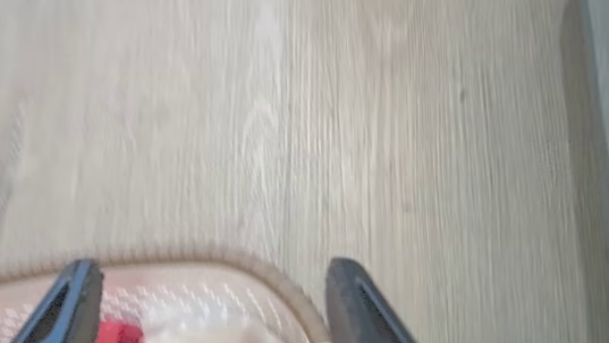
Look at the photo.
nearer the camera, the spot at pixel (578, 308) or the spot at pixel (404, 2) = the spot at pixel (578, 308)
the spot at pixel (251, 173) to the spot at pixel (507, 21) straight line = 219 mm
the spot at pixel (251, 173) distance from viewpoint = 435 mm
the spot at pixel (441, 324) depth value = 391 mm
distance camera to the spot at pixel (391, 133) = 431 mm
